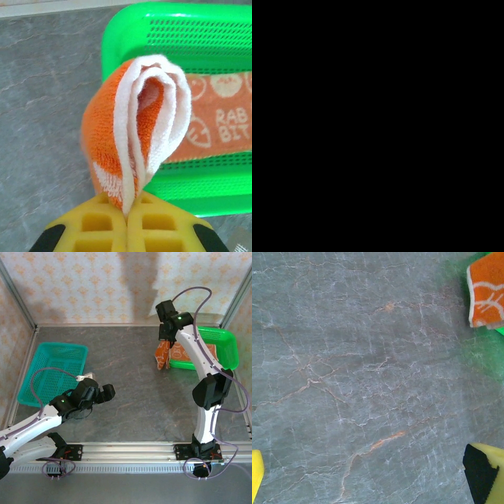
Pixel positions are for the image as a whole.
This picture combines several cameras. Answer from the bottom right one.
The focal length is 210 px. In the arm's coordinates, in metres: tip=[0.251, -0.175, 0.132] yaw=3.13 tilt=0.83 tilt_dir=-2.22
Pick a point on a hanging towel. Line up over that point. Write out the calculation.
Hanging towel: pixel (498, 288)
Spot straight below the gripper: (294, 435)
Offset right in the picture ≈ 0.300 m
Offset up in the picture ≈ 0.217 m
Picture right, in the arm's axes = (cos(yaw), sin(yaw)) = (cos(3.13), sin(3.13)) = (-1.000, 0.012)
Picture up, in the arm's axes = (-sin(yaw), cos(yaw)) = (-0.012, -1.000)
Move = offset right × picture right + offset up × picture up = 0.300 × (-1.000, 0.012) + 0.217 × (-0.012, -1.000) = (-0.303, -0.213) m
Target = tip + move = (0.251, -0.175) + (-0.303, -0.213) = (-0.052, -0.388) m
Length of the move = √((-0.303)² + (-0.213)²) = 0.370 m
Lined up before moving (within 0.02 m)? 0.370 ≥ 0.02, so no
